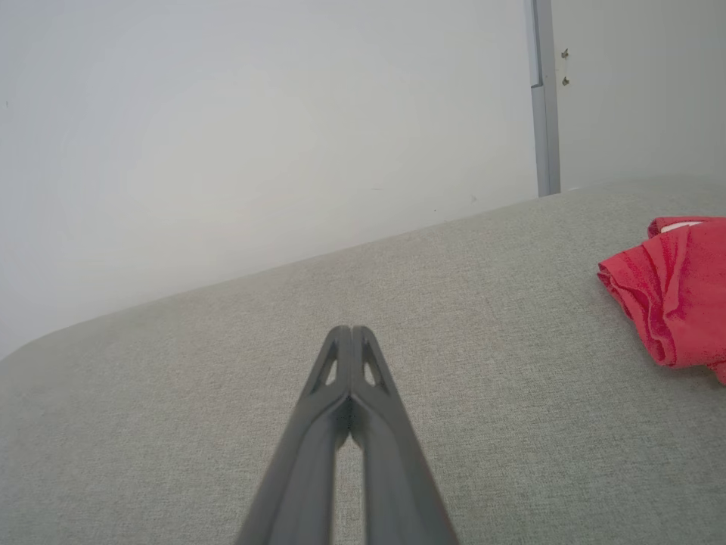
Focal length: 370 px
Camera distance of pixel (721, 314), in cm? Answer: 20.4 centimeters
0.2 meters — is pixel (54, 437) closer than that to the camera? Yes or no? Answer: no
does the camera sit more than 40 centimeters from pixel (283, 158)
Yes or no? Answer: yes
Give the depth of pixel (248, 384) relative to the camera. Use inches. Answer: 11.8 inches
